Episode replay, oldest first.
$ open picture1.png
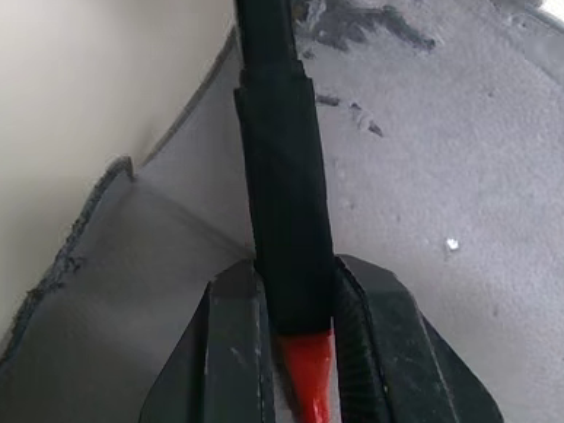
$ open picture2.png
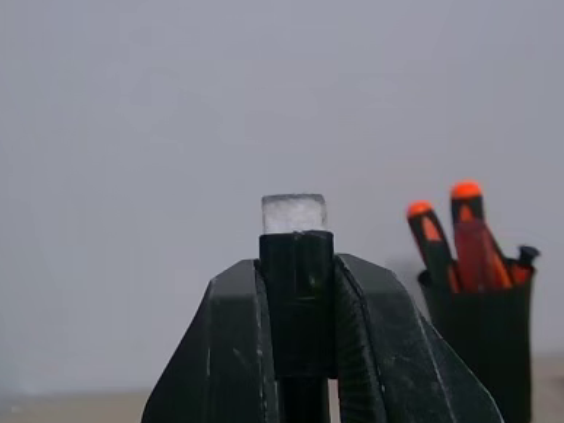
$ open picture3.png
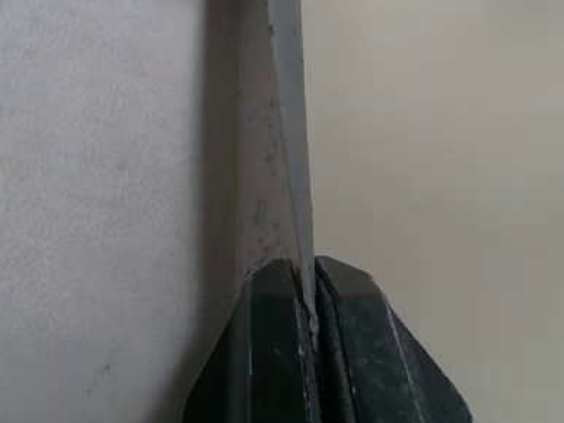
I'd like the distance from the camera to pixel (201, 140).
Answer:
Around 11.8 cm.
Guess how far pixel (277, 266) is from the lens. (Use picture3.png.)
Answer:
Around 8.7 cm.
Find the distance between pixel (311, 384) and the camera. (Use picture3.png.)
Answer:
Around 6.5 cm.
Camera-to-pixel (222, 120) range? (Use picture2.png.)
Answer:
Around 51.9 cm.
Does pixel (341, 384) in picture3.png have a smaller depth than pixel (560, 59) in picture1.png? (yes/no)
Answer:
Yes.
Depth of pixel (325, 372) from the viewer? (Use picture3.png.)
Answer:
Around 6.9 cm.
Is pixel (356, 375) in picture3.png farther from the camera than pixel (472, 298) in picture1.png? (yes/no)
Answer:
No.
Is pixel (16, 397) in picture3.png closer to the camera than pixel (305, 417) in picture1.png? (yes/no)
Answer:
Yes.
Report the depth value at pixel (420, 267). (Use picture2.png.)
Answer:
Around 51.4 cm.
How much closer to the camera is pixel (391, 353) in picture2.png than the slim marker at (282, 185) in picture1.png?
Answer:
2.4 cm.
